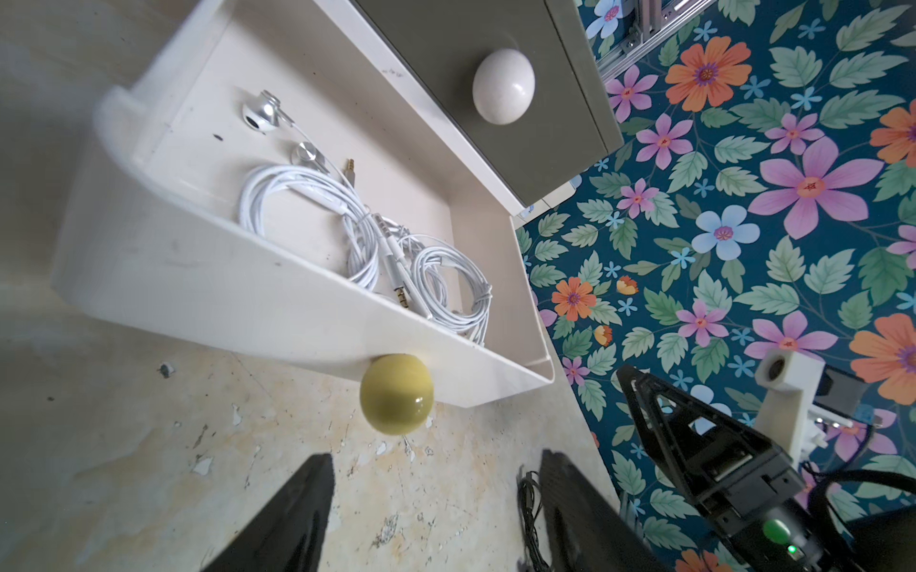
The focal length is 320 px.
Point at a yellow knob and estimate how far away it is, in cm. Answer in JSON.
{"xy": [397, 393], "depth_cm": 11.3}
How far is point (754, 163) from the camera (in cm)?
55.4
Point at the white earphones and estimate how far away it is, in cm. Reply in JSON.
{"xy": [346, 233], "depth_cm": 15.8}
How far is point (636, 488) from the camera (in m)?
0.642
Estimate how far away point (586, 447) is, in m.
0.567
